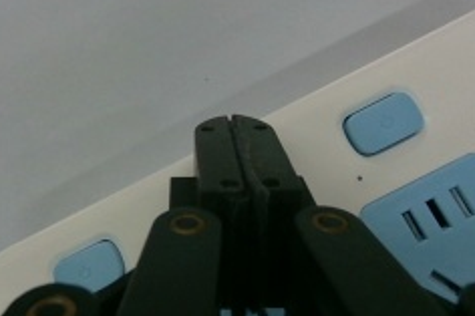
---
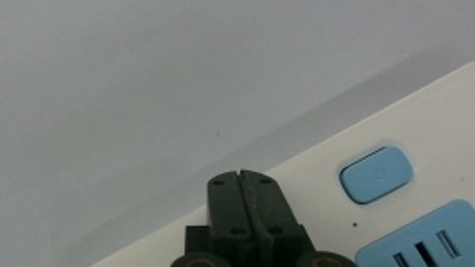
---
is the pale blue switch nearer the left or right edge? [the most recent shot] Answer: right
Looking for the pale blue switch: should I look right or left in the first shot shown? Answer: right
